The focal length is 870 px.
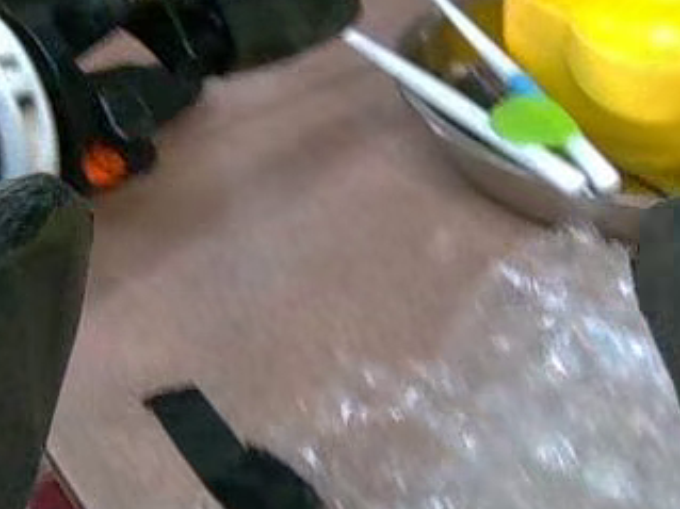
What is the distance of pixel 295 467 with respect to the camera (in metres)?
0.20

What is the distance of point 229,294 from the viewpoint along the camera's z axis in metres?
0.25

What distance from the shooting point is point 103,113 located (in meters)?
0.21

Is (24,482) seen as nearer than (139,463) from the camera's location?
Yes

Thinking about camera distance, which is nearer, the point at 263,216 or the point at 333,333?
the point at 333,333

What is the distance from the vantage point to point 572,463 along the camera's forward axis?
16.7 centimetres

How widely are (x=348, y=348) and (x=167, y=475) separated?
0.06m

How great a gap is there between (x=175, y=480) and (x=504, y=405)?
0.256 ft

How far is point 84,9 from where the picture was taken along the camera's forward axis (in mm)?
210

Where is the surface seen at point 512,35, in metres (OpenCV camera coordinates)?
(0.059, -0.075, 0.290)

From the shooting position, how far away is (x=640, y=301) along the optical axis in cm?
10.3

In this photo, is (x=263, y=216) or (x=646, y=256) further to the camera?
(x=263, y=216)

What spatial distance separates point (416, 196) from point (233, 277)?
7.0 cm

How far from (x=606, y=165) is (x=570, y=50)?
0.04 m

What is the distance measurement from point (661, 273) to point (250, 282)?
0.17 meters

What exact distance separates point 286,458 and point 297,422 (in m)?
0.01

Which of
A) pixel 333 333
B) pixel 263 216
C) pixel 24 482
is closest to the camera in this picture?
pixel 24 482

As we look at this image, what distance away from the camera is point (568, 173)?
23.9 centimetres

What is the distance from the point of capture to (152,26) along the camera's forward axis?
0.709 feet

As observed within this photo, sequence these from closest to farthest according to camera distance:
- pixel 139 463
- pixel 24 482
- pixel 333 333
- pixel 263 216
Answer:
1. pixel 24 482
2. pixel 139 463
3. pixel 333 333
4. pixel 263 216

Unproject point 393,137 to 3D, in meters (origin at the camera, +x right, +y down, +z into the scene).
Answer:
(0.019, -0.044, 0.316)

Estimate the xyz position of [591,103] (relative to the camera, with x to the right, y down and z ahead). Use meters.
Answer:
(0.075, -0.045, 0.256)

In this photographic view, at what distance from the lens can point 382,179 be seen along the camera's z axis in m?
0.30
